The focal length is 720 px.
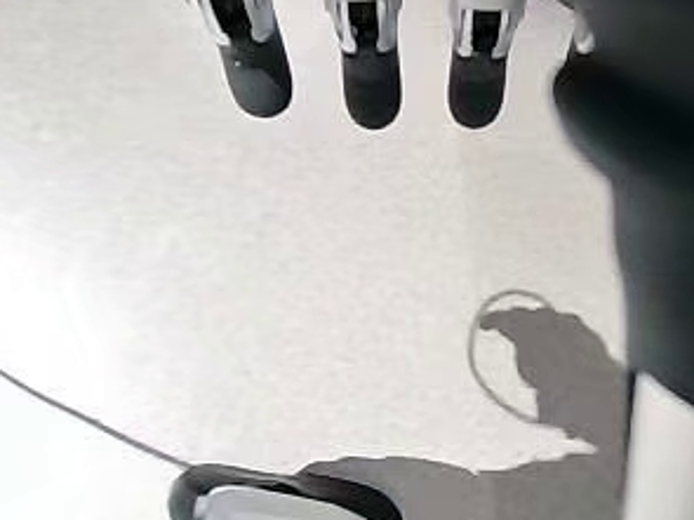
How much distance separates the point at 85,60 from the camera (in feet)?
2.24

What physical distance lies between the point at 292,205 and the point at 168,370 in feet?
0.62

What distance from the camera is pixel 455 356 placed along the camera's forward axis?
0.68m

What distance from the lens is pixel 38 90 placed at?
66.6 centimetres

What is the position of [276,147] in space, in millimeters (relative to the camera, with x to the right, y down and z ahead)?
(-64, -106, 706)

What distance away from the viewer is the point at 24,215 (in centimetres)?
63.4

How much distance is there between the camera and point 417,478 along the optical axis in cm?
64.5

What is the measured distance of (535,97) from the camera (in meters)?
0.79

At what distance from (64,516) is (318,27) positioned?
1.652ft

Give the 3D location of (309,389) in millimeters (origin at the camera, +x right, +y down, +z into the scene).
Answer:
(-32, 116, 647)

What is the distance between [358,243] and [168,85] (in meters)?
0.22

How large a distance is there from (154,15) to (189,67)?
5.6 centimetres

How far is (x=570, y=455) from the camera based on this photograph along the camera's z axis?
679 mm

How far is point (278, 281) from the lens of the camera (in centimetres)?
66.9

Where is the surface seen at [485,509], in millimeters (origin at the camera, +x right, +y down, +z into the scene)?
(130, 232, 649)

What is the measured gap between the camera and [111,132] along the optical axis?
2.196ft
